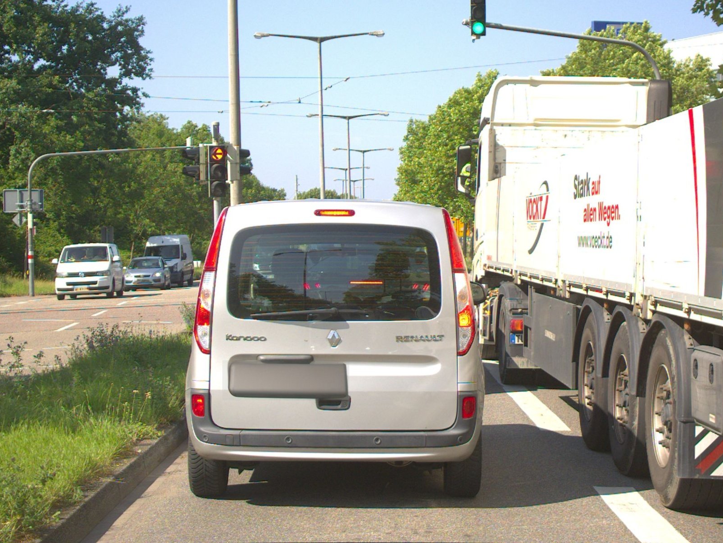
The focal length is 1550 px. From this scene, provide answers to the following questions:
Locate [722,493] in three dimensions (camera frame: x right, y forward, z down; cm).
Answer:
(198, 849, 121)

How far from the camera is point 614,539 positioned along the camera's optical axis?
8152 mm

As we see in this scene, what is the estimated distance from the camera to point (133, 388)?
1324cm

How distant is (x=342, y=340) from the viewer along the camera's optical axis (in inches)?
345

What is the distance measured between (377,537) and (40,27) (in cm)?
6750

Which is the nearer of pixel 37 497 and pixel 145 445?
pixel 37 497

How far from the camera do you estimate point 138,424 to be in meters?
11.1

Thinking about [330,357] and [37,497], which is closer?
[37,497]

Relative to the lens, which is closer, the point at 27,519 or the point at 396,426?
the point at 27,519

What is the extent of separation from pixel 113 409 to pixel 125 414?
0.15 metres

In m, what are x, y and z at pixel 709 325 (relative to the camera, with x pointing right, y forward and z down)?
(1.75, 7.78, 0.27)

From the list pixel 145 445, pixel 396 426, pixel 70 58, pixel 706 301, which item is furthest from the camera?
pixel 70 58

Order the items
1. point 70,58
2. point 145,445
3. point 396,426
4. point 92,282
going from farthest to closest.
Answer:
1. point 70,58
2. point 92,282
3. point 145,445
4. point 396,426

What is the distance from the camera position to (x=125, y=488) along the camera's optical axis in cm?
909

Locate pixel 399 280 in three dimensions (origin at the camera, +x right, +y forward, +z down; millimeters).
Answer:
(254, 10492, 59)

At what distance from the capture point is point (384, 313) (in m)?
8.84

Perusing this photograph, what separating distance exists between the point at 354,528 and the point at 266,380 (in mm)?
1067

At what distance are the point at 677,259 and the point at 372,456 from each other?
2013 millimetres

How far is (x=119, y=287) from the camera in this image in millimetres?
51411

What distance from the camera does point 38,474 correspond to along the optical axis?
8.42 metres

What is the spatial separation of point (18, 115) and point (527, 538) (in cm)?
6471

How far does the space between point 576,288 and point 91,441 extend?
4.40m

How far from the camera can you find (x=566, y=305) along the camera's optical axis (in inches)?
525
